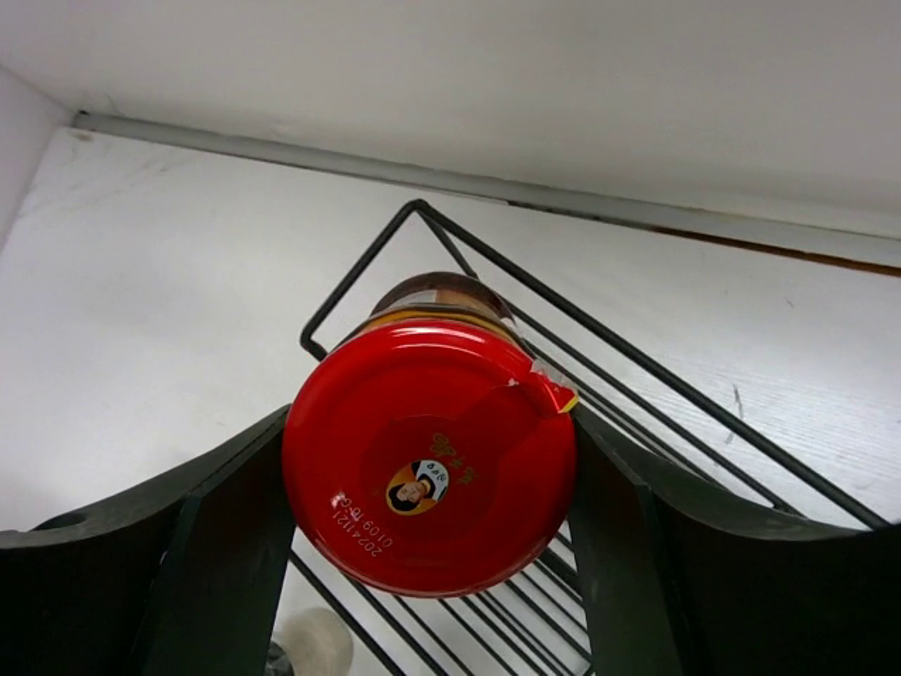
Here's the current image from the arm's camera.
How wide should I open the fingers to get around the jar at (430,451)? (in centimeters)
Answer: That'd be about 5.9 centimeters.
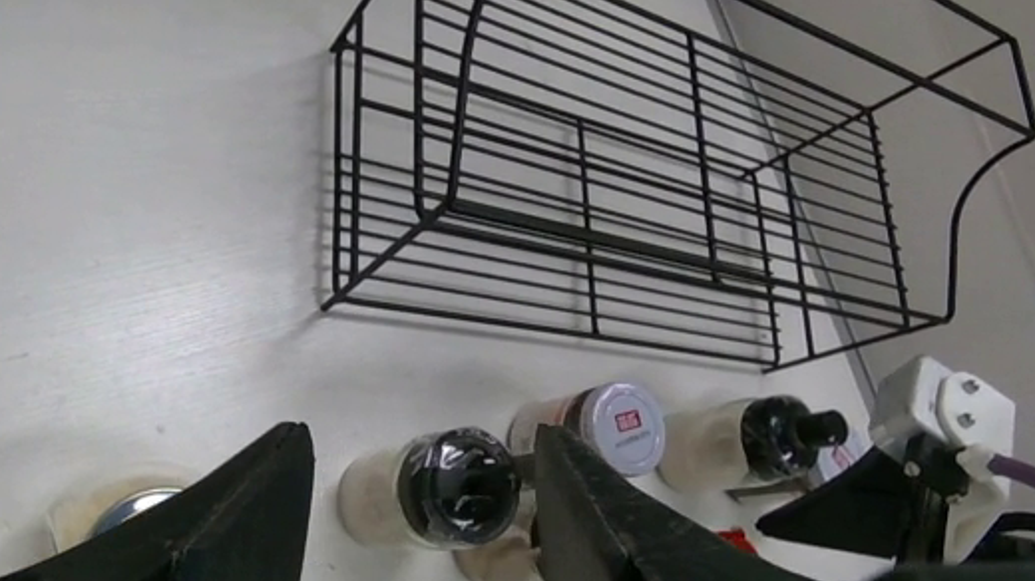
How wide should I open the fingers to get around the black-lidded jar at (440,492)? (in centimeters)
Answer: That'd be about 5.9 centimeters.
